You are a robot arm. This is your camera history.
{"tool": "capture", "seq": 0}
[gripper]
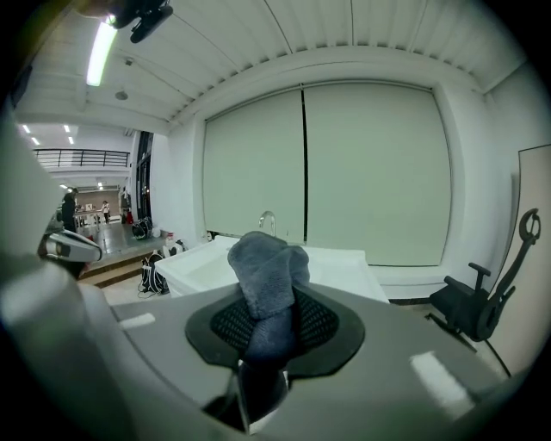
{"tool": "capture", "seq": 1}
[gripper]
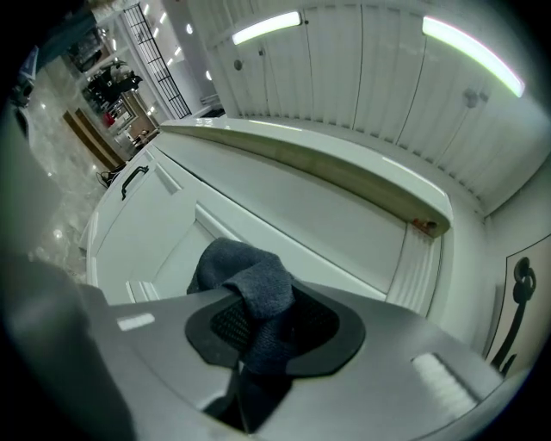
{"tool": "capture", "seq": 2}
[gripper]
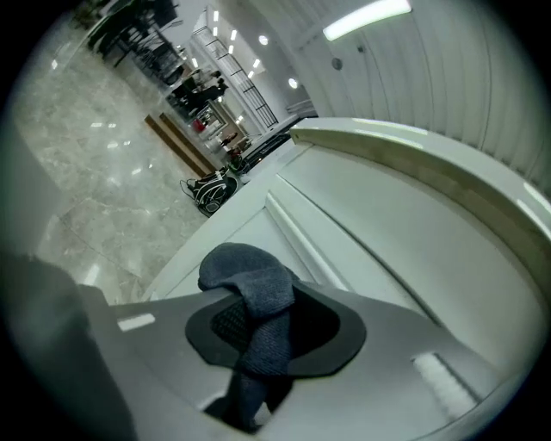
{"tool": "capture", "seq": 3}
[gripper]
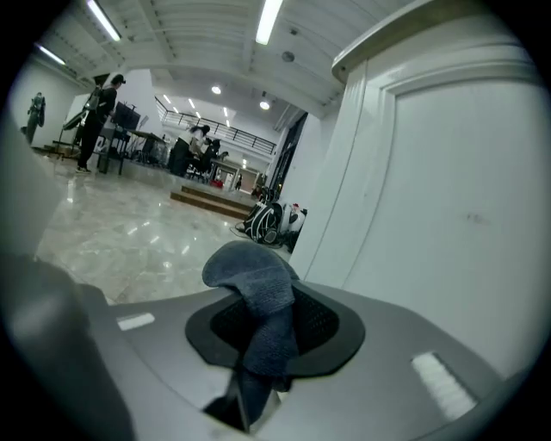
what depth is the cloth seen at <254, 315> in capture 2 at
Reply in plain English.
The distance between the lens and the cloth seen at <254, 315> in capture 2 is 0.07m.

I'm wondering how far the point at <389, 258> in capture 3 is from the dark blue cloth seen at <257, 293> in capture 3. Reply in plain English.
The straight-line distance between the dark blue cloth seen at <257, 293> in capture 3 and the point at <389, 258> in capture 3 is 0.10m.

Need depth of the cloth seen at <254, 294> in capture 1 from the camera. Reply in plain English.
From where the picture was taken, the cloth seen at <254, 294> in capture 1 is about 0.08m away.

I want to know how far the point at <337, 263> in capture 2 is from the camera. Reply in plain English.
The point at <337, 263> in capture 2 has a depth from the camera of 0.09m.

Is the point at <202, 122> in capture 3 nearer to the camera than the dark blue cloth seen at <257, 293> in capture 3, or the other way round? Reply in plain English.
Depth-wise, of the dark blue cloth seen at <257, 293> in capture 3 and the point at <202, 122> in capture 3, the nearer is the dark blue cloth seen at <257, 293> in capture 3.

